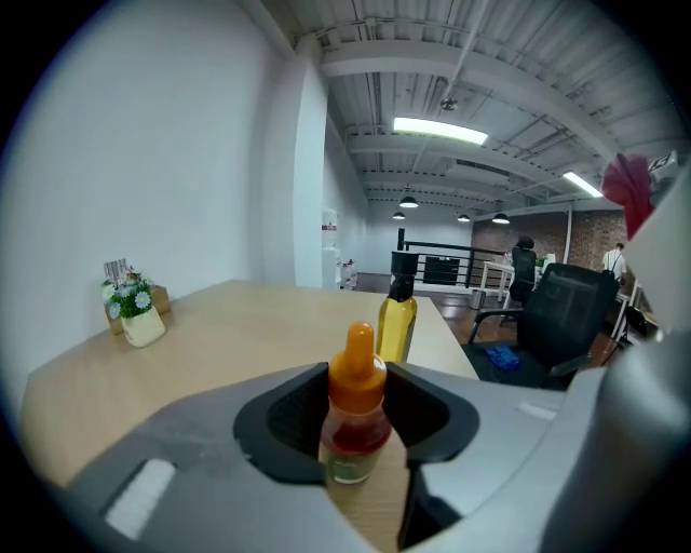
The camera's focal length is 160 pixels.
Depth-wise, the spot at pixel column 216, row 234 exceeds the spot at pixel column 320, row 355 by 0.37 metres.
From the lens, the spot at pixel column 327, row 220 is about 1.73 metres away.
The direct distance between the spot at pixel column 327, row 220 and the spot at pixel column 207, row 240 works out to 1.28 metres.
Depth comparison of the spot at pixel column 478, row 171 and the spot at pixel column 312, row 280: the farther is the spot at pixel column 478, row 171.
